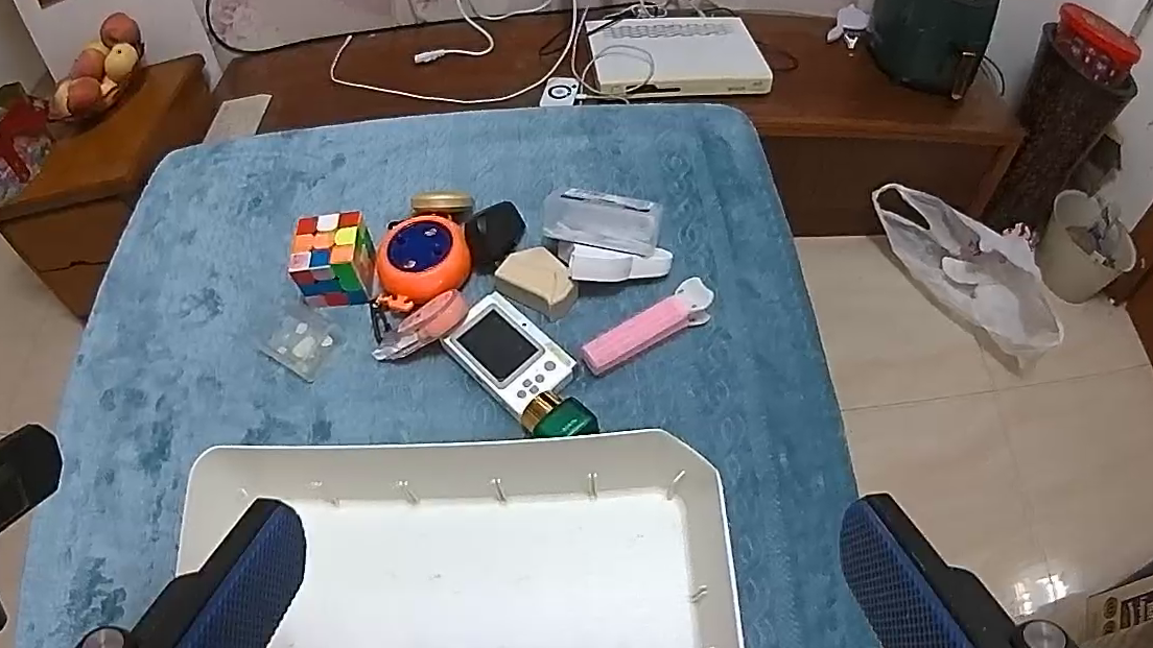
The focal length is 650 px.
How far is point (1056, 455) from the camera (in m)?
1.06
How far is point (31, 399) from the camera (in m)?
1.17
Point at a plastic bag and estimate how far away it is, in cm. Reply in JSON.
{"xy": [973, 269], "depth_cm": 124.4}
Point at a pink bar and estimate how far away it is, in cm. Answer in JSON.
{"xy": [644, 332], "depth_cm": 45.6}
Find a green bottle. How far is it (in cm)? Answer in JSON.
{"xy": [561, 417], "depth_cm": 40.6}
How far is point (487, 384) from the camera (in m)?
0.44
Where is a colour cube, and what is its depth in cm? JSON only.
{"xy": [331, 256], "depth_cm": 46.4}
